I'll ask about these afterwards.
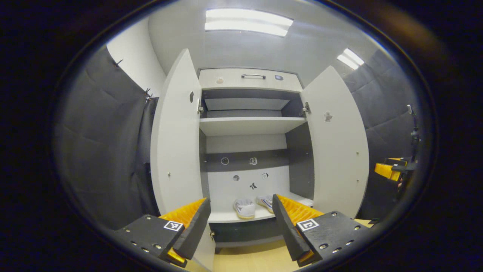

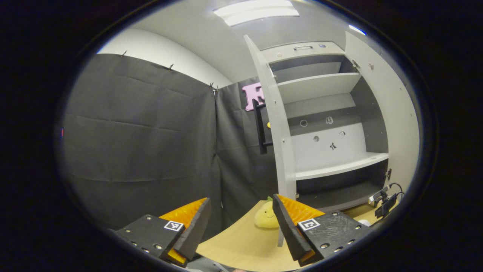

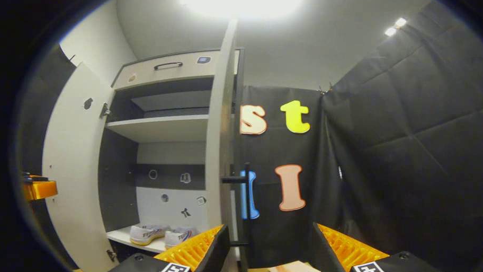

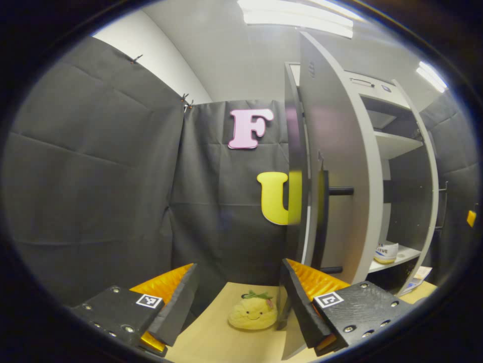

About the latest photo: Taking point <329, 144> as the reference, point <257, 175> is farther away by 28.5 inches.
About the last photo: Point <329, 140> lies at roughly 9.0 inches from the camera.
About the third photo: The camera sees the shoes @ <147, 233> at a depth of 15.4 inches.
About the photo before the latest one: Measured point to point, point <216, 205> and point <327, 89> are 51.0 inches apart.
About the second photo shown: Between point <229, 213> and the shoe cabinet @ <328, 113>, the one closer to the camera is the shoe cabinet @ <328, 113>.
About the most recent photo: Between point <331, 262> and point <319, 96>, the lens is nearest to point <331, 262>.
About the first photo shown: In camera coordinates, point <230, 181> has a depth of 25.5 inches.
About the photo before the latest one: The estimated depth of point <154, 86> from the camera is 21.5 inches.
